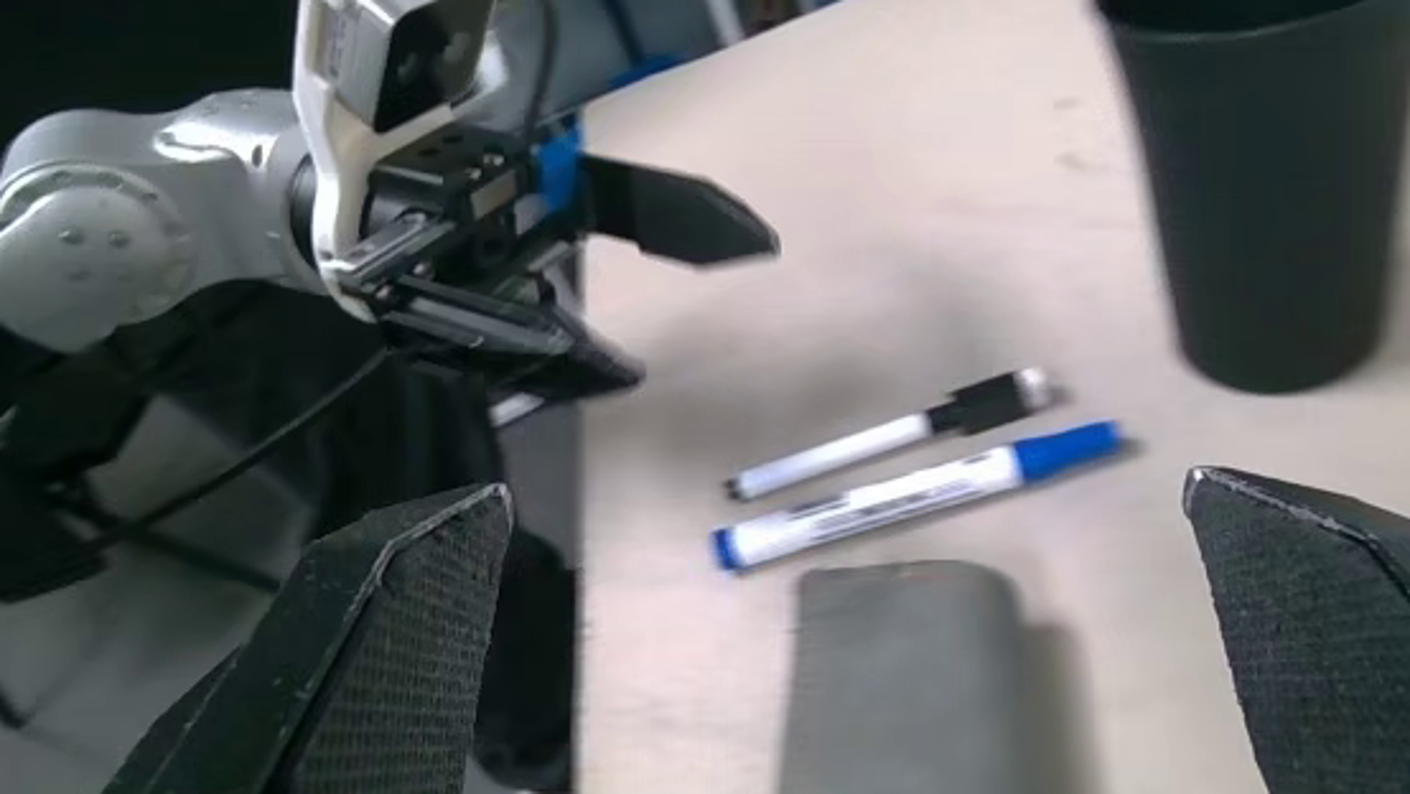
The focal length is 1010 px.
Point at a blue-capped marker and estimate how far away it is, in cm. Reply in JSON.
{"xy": [1032, 459], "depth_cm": 29.3}
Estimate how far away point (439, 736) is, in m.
0.08
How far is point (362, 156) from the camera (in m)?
0.28
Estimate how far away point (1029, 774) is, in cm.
21.7
